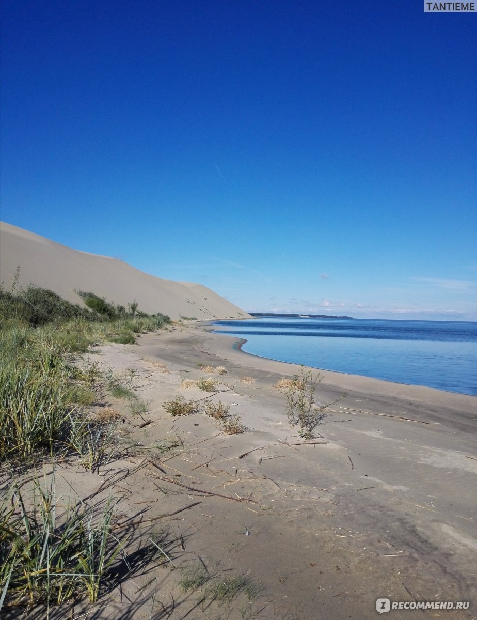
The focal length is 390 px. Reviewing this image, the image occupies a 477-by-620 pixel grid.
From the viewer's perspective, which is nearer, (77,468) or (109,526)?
(109,526)

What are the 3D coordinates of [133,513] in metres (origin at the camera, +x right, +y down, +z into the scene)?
(-0.80, 1.55, 3.00)

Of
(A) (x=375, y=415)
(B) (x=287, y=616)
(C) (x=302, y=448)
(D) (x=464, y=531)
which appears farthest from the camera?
(A) (x=375, y=415)

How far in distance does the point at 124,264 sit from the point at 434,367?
7235 cm

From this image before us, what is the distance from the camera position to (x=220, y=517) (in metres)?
3.12

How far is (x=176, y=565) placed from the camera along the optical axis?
249 cm

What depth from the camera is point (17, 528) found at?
249 centimetres

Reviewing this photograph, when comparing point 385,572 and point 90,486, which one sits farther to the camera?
point 90,486

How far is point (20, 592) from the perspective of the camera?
2.04 m

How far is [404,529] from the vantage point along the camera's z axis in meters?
3.07

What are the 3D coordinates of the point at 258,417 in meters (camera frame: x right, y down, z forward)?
(0.31, 1.63, 5.97)

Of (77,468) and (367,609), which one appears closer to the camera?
(367,609)

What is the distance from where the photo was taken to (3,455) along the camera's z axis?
345 centimetres

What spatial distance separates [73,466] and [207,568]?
5.64 ft

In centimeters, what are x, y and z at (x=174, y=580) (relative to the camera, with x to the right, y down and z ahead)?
(-38, 161, 235)

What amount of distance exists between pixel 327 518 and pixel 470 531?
1.10 metres

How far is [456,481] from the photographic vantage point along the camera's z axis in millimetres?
4086

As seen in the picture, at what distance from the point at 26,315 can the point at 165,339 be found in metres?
8.81

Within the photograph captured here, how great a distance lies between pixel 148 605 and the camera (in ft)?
7.02

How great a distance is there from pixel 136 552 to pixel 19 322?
11138 millimetres

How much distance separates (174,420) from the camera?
546 cm

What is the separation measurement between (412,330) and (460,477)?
53.1 m

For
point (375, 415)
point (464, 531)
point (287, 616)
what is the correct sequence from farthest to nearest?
point (375, 415), point (464, 531), point (287, 616)
